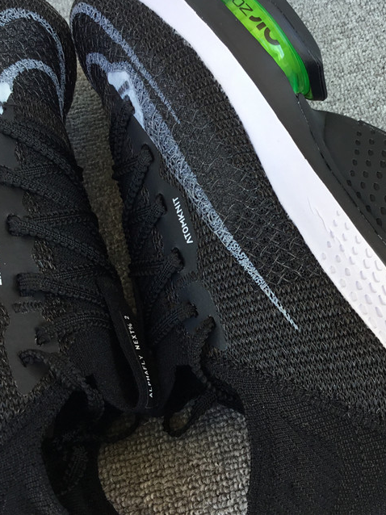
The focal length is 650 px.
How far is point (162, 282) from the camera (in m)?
0.225
